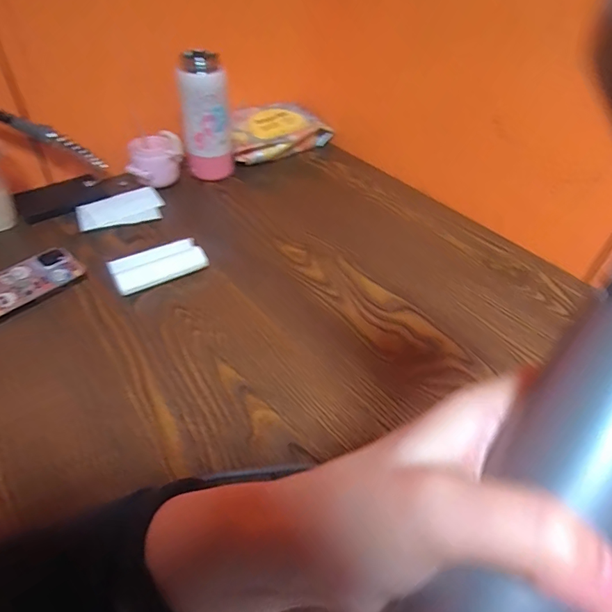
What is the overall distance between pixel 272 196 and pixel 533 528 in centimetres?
67.0

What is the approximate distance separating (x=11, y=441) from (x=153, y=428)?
0.117m

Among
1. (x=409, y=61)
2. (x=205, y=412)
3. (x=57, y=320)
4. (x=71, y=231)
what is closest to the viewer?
(x=205, y=412)

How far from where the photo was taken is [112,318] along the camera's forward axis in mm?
479

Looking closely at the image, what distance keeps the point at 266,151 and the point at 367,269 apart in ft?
0.935

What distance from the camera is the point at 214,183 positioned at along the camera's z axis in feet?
2.218

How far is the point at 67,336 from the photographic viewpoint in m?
0.461

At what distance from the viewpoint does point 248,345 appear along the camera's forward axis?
1.516ft

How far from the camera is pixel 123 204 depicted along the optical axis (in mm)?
620

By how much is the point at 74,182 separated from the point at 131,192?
0.098 meters

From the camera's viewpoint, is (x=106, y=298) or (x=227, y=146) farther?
(x=227, y=146)

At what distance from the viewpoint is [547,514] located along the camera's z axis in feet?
0.307

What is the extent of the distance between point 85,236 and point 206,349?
261mm

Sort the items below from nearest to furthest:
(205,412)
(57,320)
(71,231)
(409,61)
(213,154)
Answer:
(205,412) < (57,320) < (71,231) < (213,154) < (409,61)

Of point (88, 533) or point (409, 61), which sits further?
point (409, 61)

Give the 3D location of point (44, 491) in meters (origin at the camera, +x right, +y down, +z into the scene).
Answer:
(-0.213, 0.151, 0.349)

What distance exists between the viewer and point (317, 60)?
0.732 m

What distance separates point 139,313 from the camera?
488mm

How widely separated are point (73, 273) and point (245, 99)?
1.345ft

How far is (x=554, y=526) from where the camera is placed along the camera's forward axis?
0.093 meters

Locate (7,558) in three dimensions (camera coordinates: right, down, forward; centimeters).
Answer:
(-16.2, 13.6, 23.2)

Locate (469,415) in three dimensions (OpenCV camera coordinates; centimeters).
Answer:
(5.1, 3.4, 13.5)

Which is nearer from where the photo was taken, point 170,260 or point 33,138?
point 170,260
